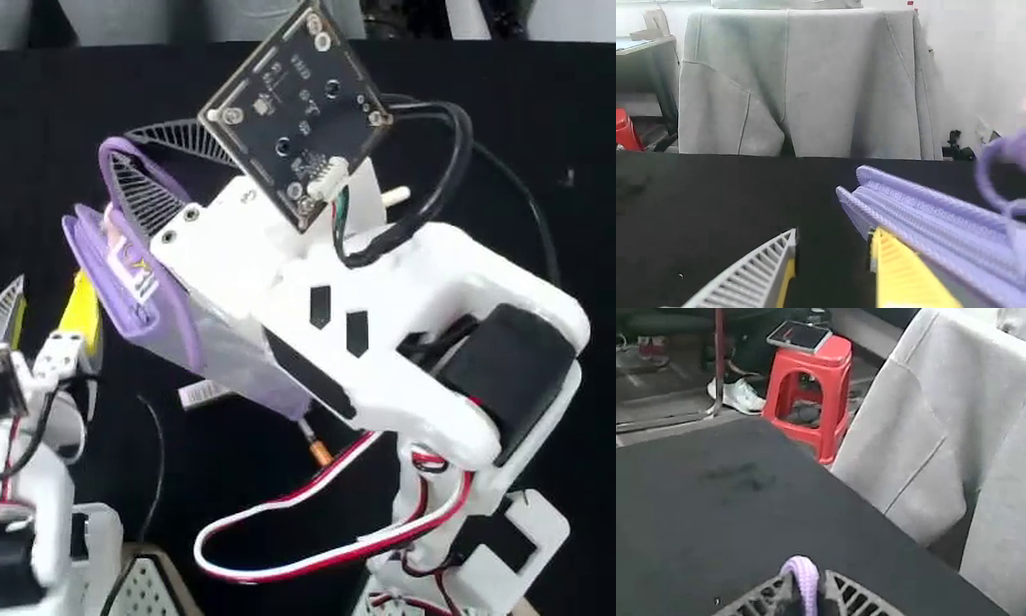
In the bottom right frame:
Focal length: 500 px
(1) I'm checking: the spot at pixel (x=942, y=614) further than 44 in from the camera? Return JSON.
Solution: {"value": false}
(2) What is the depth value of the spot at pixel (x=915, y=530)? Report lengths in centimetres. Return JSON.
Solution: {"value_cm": 77.9}
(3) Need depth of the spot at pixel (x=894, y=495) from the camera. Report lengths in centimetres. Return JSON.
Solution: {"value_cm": 79.7}
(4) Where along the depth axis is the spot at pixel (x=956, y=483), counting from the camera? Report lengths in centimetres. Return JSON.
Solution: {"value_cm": 73.6}
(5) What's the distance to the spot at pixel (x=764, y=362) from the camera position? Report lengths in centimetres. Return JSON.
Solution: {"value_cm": 226.3}
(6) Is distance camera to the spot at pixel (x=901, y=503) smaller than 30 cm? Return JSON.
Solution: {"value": false}
